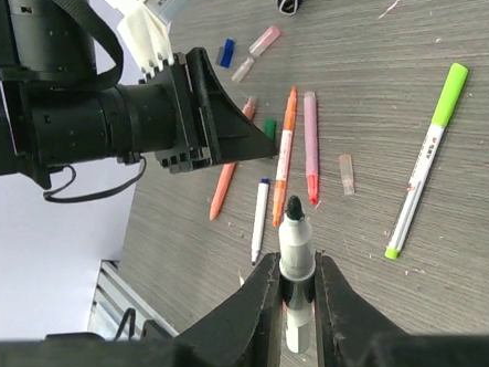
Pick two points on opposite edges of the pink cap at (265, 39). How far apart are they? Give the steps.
Physical size ~ 4.1 cm
Endpoints: (251, 54), (277, 28)
Size in the image = sqrt((277 - 251)**2 + (54 - 28)**2) = 37 px
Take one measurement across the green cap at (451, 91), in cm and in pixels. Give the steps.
Physical size ~ 4.1 cm
Endpoints: (439, 124), (461, 65)
Size in the image = sqrt((461 - 439)**2 + (124 - 65)**2) = 63 px
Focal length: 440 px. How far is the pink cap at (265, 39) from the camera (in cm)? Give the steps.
Depth = focal length * physical size / size in the image = 440 * 4.1 / 37 = 48.8 cm
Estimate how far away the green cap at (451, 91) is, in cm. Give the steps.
Depth = focal length * physical size / size in the image = 440 * 4.1 / 63 = 28.6 cm
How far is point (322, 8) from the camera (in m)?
0.412
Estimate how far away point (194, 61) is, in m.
0.356
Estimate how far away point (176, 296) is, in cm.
54.5
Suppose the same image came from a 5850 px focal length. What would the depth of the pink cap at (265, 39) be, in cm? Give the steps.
Depth = focal length * physical size / size in the image = 5850 * 4.1 / 37 = 648.2 cm
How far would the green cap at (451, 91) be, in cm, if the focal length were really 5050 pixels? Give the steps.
Depth = focal length * physical size / size in the image = 5050 * 4.1 / 63 = 328.7 cm
